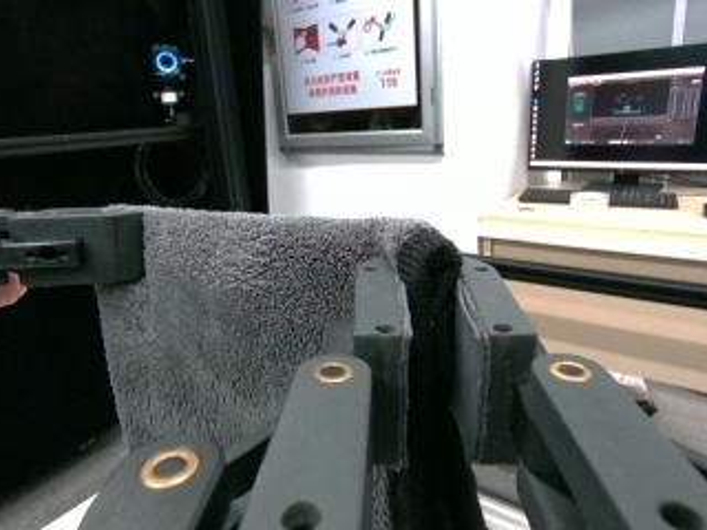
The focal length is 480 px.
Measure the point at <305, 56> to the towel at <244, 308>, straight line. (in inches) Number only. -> 61.8
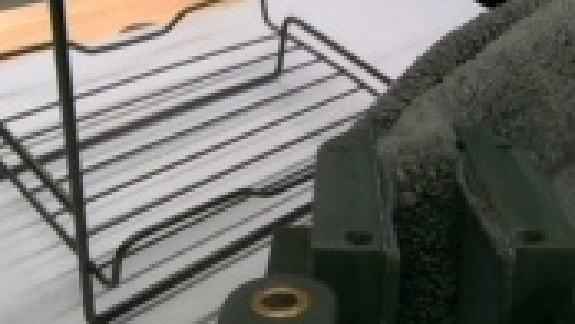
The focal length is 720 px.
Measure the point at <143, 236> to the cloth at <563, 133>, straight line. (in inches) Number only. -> 9.8
